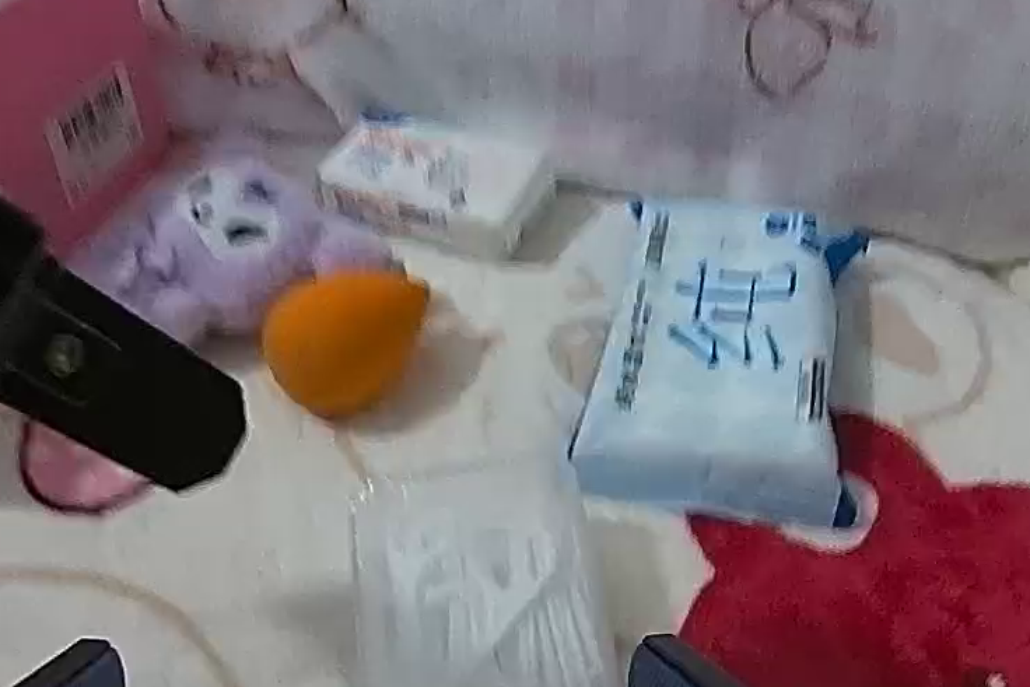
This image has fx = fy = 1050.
Q1. With the camera held level facing south, which way from centre lies the purple plush toy, west or east?
A1. east

Q2. Compared with the spot now at the image centre, does the orange ball slip out of the picture earlier or later when the camera turns left?
A2. later

Q3. Should a rope on the orange ball be pulled rightwards to centre it in the frame?
A3. yes

